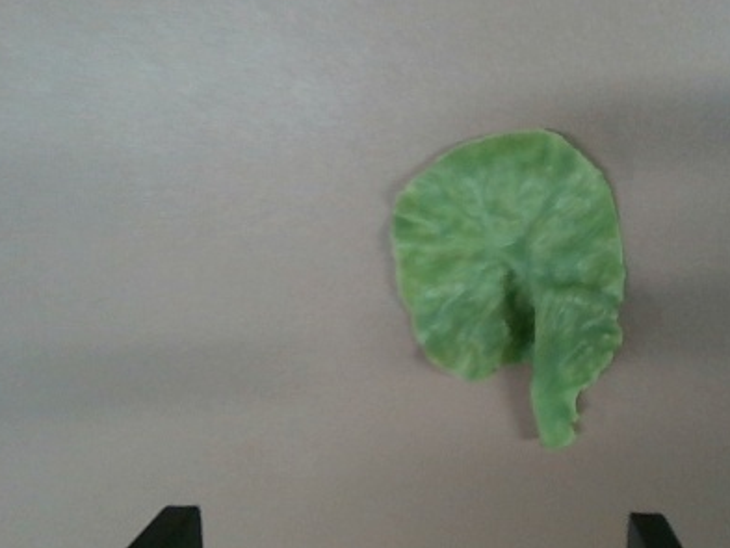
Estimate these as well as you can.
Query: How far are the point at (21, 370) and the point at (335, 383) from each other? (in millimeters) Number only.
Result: 156
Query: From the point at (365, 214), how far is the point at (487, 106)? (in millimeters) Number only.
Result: 75
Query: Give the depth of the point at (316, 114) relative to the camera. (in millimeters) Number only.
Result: 331
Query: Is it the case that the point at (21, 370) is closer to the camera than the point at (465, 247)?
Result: nope
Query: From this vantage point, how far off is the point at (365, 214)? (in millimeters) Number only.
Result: 338
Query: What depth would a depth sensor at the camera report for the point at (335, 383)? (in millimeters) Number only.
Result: 359
